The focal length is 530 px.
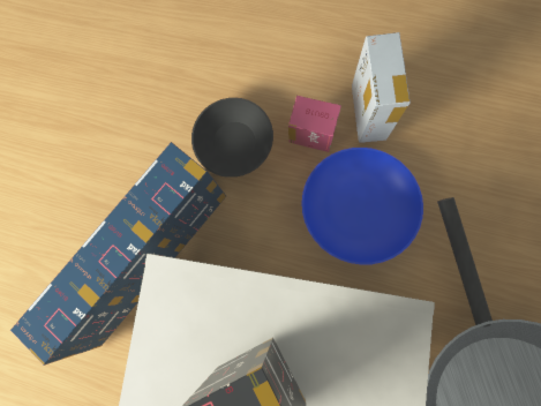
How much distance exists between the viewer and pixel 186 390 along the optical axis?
56.8 centimetres

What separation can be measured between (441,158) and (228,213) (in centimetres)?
33.0

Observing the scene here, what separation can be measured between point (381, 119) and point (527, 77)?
28.0 centimetres

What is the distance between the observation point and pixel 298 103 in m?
0.743

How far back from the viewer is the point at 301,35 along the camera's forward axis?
2.811 ft

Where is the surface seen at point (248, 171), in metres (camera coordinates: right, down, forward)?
(-0.033, -0.048, 0.791)

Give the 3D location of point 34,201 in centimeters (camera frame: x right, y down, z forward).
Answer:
(-38.8, -0.2, 83.5)

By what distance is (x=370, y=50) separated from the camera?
0.663 meters

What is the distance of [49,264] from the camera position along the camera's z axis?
81.9 centimetres

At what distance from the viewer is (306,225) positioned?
2.554 ft

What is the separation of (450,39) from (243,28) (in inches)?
12.89

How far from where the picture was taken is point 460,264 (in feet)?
2.428

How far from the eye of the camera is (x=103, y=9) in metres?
0.880
